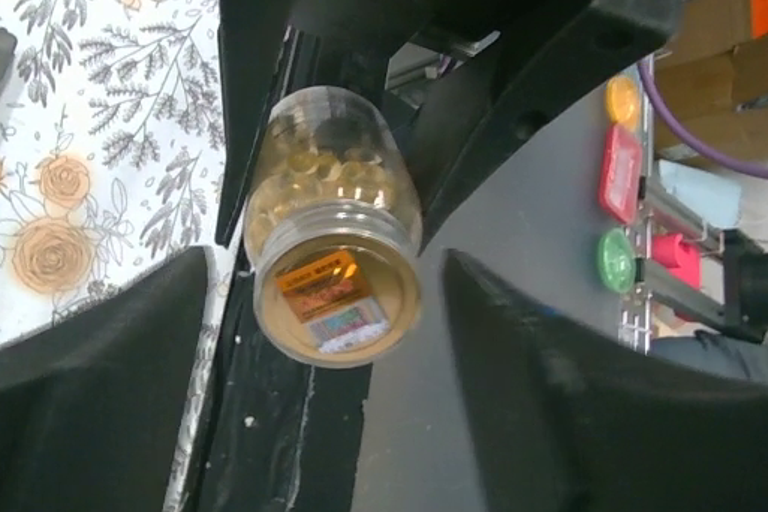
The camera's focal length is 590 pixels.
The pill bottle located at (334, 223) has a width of 48 mm.
